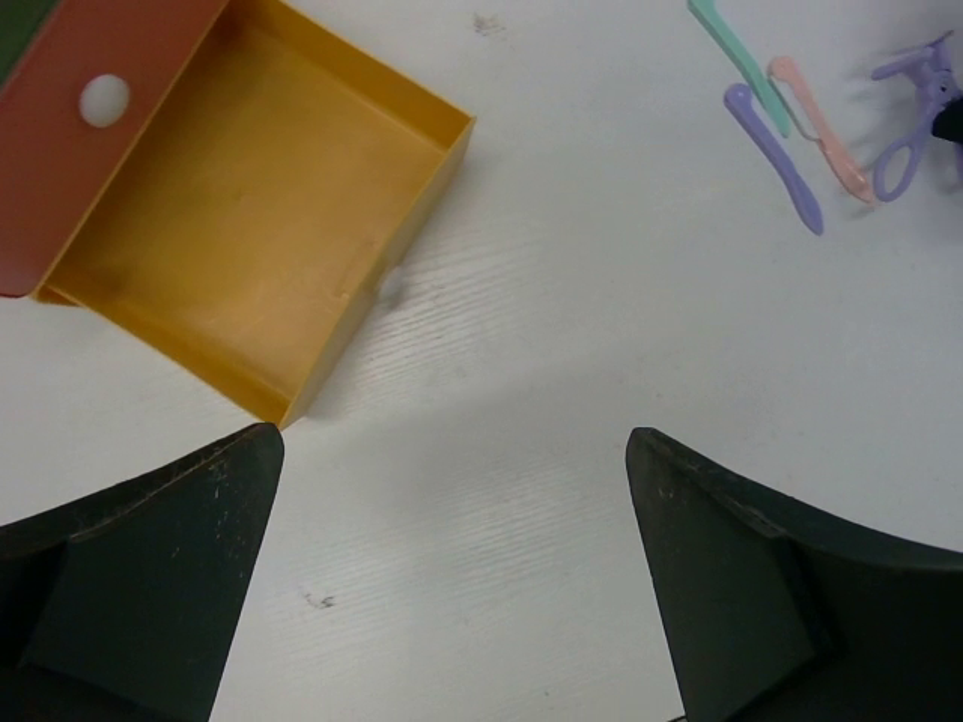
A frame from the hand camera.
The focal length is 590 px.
**Question:** Taking the camera as the origin, where is the white knob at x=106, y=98? Express it as x, y, z in centimeters along x right, y down, z forward.
**Answer:** (-14.4, -10.6, 22.6)

**Question:** Measured from the camera, what are the coordinates of the purple curler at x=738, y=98 along x right, y down, z forward? Please use centimeters.
**Answer:** (15.9, -16.5, 35.3)

